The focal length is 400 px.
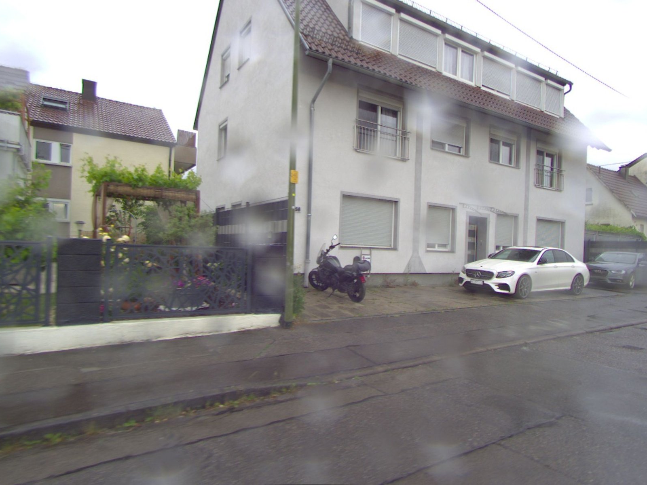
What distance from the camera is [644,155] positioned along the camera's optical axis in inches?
1302

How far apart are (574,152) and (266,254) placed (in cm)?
1814

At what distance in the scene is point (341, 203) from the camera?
11.9 metres

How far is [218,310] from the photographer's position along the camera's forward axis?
6.27m

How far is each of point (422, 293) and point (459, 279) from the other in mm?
2023

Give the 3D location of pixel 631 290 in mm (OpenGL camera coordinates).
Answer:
(10726, -1613, -14138)

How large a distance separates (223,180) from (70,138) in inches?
402

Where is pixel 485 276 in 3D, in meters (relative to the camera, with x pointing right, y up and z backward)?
(4.59, -0.94, -11.44)

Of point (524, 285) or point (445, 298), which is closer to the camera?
point (445, 298)

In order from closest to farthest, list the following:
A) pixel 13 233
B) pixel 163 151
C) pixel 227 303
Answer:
pixel 13 233 → pixel 227 303 → pixel 163 151

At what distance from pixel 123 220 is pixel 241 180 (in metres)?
10.7

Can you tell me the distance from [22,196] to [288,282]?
4.58m

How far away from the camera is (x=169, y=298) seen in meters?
6.57

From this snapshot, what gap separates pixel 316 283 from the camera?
1054 cm

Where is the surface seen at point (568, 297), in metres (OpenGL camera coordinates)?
(7.06, -1.54, -11.66)

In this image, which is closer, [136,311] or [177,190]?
[136,311]

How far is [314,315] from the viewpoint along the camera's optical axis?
7.49 m

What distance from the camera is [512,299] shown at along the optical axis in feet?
34.8

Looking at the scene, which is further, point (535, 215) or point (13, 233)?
point (535, 215)

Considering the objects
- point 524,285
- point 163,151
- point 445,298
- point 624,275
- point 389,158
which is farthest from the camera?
point 163,151

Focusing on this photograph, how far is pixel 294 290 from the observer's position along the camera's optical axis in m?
7.33

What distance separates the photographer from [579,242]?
19.2 meters

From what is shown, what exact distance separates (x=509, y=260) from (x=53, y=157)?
20672 mm
